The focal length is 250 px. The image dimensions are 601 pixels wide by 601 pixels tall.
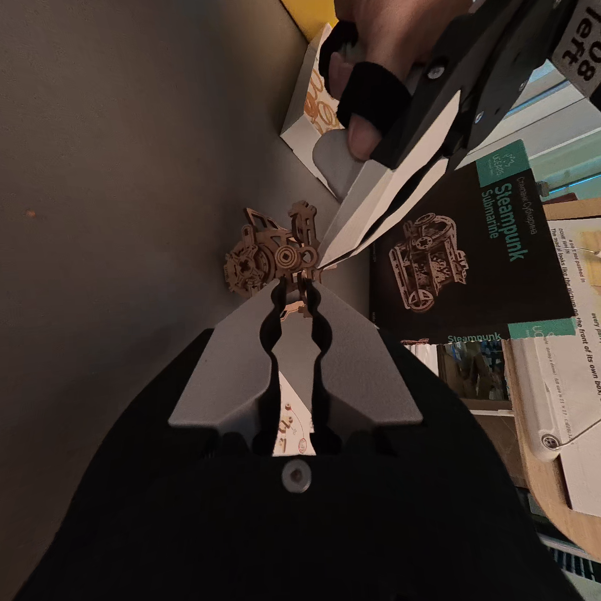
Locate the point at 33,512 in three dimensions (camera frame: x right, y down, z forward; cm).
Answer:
(-10.2, 8.1, 9.6)

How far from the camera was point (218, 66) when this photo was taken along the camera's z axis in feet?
0.68

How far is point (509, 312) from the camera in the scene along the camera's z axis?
21.3 cm

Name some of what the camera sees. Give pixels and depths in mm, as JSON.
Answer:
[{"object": "wooden assembly", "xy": [276, 257], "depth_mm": 147}]

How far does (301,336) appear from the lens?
0.22 meters

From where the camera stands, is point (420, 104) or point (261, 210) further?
point (261, 210)

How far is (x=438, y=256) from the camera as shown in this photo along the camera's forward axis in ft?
0.90

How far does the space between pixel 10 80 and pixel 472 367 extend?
3501 millimetres

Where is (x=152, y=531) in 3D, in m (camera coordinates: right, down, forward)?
(-0.025, 0.040, 0.043)

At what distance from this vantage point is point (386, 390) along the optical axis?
0.07m

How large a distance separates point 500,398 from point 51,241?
367.2 centimetres

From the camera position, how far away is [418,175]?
146 mm

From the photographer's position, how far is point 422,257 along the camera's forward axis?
28.6cm

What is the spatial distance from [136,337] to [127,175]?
0.301ft

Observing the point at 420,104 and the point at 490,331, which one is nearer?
the point at 420,104

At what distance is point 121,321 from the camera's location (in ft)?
0.42

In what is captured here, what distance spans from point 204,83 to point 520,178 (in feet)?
0.96

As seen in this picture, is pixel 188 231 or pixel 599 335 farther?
pixel 599 335
